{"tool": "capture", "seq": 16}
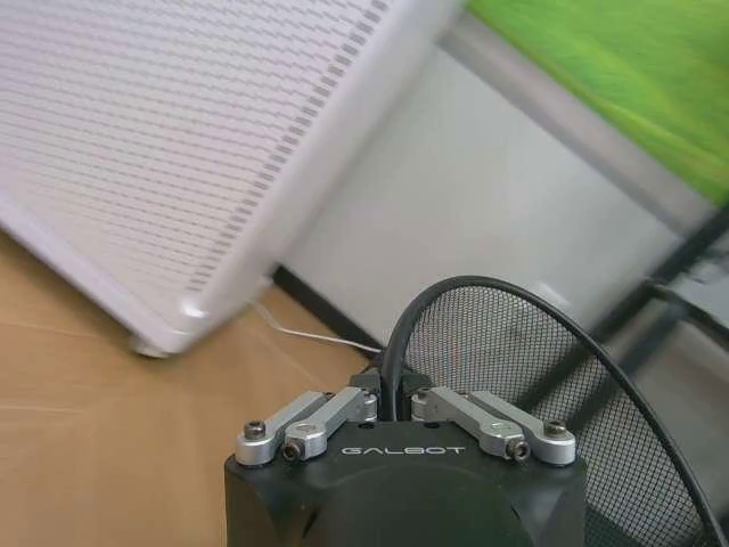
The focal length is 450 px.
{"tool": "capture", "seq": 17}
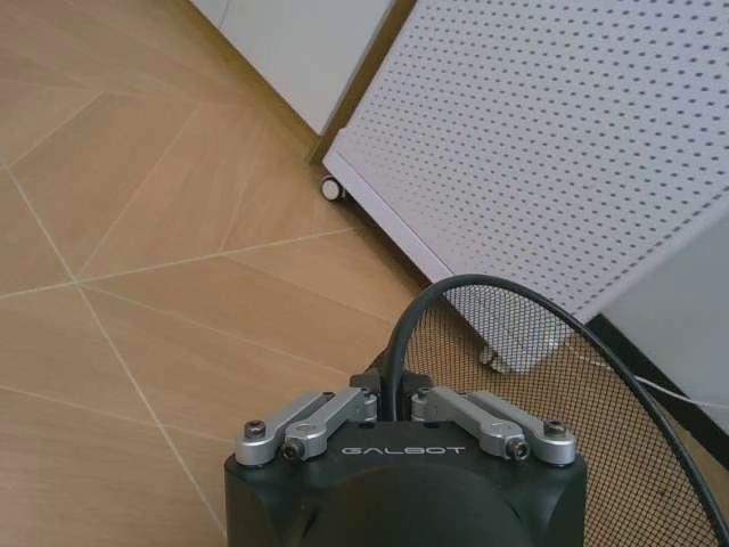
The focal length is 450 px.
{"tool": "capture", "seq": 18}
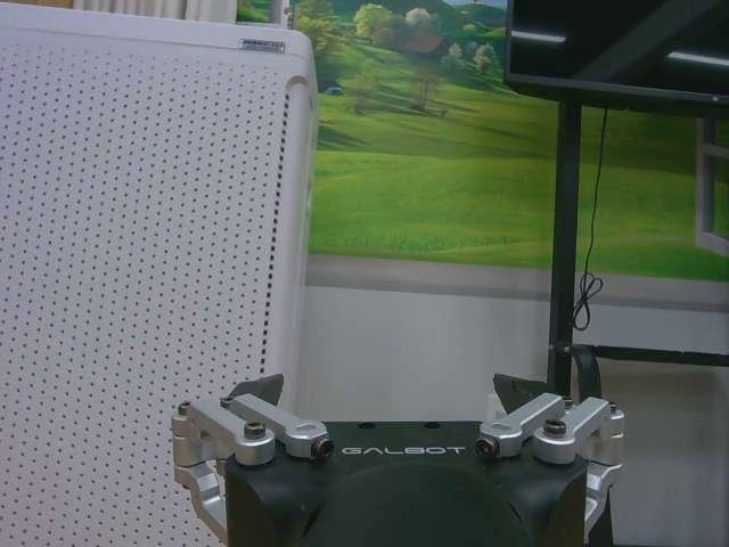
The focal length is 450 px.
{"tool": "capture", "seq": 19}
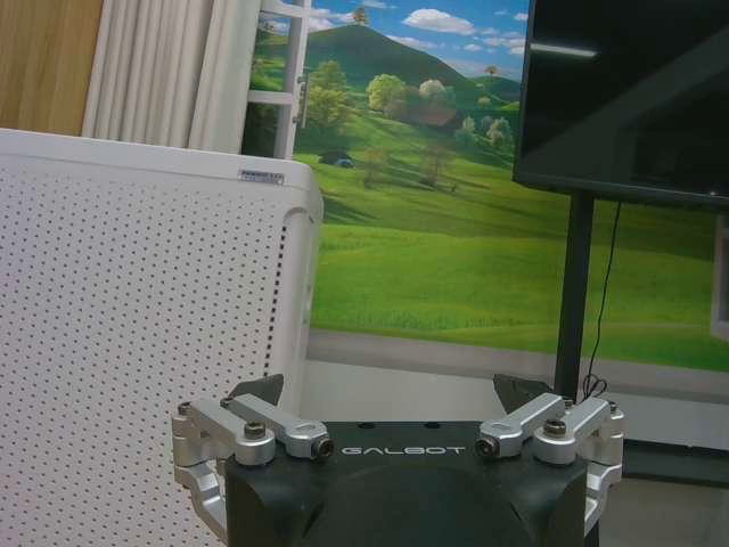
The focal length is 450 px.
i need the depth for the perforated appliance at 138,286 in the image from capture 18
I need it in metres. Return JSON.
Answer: {"answer_m": 0.644}
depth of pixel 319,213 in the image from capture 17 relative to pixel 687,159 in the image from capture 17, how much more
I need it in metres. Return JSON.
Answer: {"answer_m": 0.323}
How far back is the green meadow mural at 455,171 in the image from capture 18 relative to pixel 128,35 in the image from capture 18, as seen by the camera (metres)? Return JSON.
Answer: {"answer_m": 0.526}
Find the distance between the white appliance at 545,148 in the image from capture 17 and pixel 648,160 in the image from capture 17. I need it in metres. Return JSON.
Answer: {"answer_m": 0.131}
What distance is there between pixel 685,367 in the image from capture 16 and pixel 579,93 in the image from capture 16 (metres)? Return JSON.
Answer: {"answer_m": 0.645}
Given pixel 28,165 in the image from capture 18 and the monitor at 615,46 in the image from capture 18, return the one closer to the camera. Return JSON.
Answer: {"answer": "pixel 28,165 in the image from capture 18"}
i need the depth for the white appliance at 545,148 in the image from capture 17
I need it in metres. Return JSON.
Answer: {"answer_m": 0.641}
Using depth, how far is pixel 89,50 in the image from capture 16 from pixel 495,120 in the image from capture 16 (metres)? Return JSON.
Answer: {"answer_m": 0.735}
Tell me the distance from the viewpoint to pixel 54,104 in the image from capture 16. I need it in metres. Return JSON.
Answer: {"answer_m": 0.548}
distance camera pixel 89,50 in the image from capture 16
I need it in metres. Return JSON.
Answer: {"answer_m": 0.524}
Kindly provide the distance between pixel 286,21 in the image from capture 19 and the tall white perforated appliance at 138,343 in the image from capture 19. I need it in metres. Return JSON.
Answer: {"answer_m": 0.989}
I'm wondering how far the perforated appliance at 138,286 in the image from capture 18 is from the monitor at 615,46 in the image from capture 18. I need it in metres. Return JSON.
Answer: {"answer_m": 1.068}
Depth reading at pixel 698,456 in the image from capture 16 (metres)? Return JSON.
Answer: {"answer_m": 1.041}
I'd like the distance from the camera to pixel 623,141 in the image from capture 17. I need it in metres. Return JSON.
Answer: {"answer_m": 0.583}
